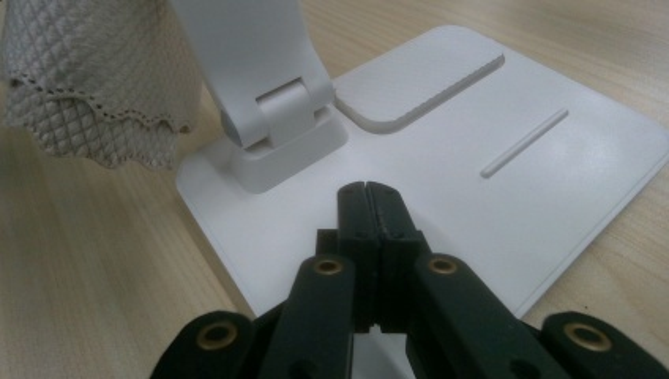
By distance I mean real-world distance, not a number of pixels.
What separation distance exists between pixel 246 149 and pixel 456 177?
0.254ft

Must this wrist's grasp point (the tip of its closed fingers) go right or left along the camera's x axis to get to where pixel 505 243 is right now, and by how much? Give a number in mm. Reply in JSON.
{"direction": "right", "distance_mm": 47}

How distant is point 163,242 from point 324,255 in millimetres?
91

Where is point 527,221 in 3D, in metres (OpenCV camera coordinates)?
(0.066, 0.011, 0.116)

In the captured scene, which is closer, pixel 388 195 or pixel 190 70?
pixel 388 195

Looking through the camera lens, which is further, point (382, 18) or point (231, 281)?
point (382, 18)

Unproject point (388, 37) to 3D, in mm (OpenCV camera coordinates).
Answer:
(36, -100, 224)

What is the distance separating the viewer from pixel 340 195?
3.70 inches

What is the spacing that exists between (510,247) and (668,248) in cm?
6.2

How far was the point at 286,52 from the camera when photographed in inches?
4.42

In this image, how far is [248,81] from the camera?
0.356ft

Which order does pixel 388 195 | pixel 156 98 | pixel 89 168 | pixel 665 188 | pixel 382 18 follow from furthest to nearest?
pixel 382 18 > pixel 89 168 > pixel 665 188 > pixel 156 98 > pixel 388 195

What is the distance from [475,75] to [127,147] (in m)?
0.15

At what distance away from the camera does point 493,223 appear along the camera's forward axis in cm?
11.6

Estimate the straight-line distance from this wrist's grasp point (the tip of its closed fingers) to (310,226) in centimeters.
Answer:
1.9

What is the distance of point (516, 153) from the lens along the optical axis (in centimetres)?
13.3

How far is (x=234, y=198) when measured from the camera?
12.7 cm

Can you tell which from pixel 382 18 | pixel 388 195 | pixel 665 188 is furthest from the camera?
pixel 382 18

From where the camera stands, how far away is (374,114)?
0.14 meters

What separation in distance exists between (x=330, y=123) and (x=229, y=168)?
0.04 metres

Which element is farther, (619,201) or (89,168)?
(89,168)

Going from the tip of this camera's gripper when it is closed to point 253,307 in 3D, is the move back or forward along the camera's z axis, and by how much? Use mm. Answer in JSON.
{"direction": "back", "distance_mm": 18}

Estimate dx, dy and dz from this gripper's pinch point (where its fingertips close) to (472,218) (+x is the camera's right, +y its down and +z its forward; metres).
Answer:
(0.039, 0.003, 0.005)

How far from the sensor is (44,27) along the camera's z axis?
0.286 feet

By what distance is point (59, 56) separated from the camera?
0.09 m

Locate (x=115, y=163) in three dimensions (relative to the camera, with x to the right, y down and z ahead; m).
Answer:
(-0.070, -0.008, 0.110)
